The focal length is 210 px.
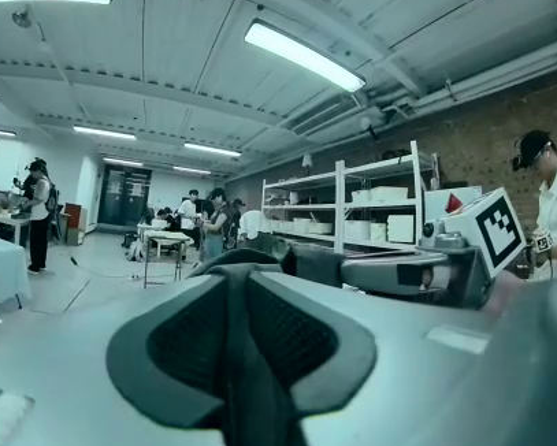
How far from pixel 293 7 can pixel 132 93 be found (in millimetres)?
2331

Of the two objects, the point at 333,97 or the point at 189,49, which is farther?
the point at 333,97

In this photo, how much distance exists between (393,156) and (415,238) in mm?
888

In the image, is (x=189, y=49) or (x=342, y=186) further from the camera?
(x=342, y=186)

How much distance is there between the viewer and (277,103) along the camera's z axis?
281.5 cm

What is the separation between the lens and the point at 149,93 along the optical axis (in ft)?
6.700

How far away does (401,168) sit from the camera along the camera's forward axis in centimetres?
234.9

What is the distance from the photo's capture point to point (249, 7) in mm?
1140

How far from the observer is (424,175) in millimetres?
2372

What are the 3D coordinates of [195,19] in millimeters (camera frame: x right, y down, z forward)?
(-688, -1822, 1185)

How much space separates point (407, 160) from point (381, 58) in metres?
1.034

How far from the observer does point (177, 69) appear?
6.073 feet

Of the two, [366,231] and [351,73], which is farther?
[366,231]

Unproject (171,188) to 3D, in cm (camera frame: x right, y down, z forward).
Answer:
(-287.7, -87.0, 504.3)

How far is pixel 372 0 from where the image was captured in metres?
1.039

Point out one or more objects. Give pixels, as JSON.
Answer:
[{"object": "bag", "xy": [316, 264]}, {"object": "backpack", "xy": [263, 431]}]

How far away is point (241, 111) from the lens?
9.304 ft

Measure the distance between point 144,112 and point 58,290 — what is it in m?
3.215
